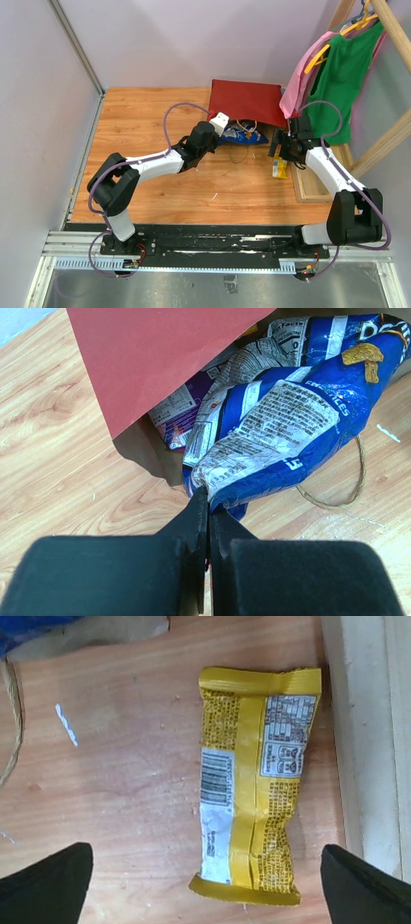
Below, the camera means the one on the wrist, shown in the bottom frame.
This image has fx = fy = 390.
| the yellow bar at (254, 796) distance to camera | 20.1 cm |
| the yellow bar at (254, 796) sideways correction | 2.4 cm to the right |
